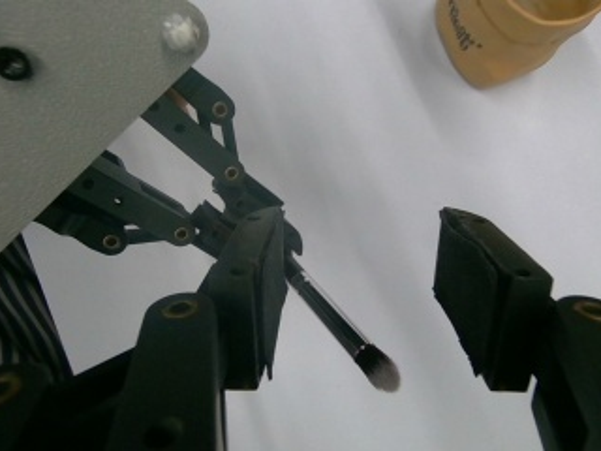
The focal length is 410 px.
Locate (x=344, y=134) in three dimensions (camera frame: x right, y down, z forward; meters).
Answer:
(0.030, -0.061, 0.272)

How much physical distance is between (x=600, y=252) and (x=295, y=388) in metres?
0.22

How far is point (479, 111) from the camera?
271mm

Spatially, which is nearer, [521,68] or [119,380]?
[119,380]

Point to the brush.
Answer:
(337, 326)

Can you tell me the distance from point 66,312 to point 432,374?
0.23 metres

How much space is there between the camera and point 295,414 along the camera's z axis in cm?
25.2

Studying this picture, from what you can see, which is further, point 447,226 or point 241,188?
point 241,188

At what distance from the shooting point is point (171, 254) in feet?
0.87

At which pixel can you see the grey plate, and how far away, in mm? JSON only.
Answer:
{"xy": [32, 104], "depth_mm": 66}

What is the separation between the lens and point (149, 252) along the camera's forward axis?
26.6 centimetres

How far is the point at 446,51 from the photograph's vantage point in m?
0.28

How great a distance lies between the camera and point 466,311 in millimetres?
88

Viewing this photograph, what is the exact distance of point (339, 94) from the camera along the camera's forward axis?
275 mm

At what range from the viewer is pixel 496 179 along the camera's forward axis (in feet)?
0.87

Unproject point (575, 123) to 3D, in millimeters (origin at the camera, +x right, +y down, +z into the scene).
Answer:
(190, -71, 268)

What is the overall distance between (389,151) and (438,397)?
0.529ft

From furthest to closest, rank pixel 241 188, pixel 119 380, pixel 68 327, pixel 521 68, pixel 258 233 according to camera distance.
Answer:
pixel 68 327 > pixel 521 68 > pixel 241 188 > pixel 258 233 > pixel 119 380
